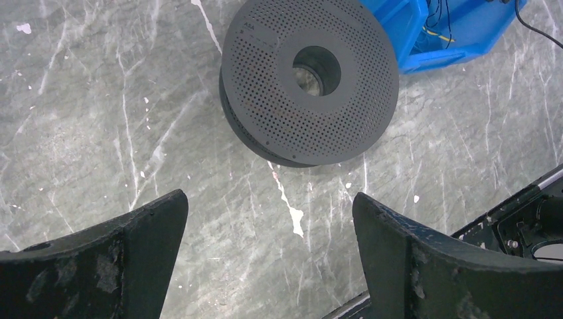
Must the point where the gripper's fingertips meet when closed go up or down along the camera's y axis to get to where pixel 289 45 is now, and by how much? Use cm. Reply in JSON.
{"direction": "up", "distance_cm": 13.7}

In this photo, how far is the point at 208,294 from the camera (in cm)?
32.2

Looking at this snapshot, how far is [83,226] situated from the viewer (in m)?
0.295

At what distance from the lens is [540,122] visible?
47.3 cm

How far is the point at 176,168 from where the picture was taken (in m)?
0.323

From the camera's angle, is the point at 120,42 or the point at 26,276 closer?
the point at 26,276

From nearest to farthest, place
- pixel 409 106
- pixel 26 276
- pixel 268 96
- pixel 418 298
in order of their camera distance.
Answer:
1. pixel 26 276
2. pixel 418 298
3. pixel 268 96
4. pixel 409 106

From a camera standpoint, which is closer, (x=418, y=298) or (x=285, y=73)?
(x=418, y=298)

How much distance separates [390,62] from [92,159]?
1.126 feet

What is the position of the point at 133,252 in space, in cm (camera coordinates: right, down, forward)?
(-4.9, 3.0, 9.4)

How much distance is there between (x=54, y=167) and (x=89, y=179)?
0.113 ft

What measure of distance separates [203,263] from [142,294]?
23.6cm

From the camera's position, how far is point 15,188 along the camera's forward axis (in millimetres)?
283

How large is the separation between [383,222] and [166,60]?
0.313 metres

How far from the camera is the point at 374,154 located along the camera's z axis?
1.273ft

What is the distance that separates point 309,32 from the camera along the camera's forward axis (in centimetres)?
30.3

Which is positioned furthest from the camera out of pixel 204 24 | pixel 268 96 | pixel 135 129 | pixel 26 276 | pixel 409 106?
pixel 409 106

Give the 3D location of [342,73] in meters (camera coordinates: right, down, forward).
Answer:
(0.067, -0.095, 0.310)

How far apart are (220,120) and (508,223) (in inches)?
17.68

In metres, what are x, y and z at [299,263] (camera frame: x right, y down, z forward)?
(0.023, 0.125, 0.352)

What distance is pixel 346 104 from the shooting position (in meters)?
0.307

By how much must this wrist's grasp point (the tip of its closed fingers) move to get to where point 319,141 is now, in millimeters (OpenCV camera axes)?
(46, -38, 149)

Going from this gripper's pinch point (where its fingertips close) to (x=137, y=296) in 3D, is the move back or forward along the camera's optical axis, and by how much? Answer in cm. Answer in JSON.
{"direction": "back", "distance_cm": 5.2}

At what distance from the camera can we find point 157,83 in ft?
1.061

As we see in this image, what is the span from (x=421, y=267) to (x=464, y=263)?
1.8cm

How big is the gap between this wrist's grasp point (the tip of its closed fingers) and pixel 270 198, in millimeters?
201
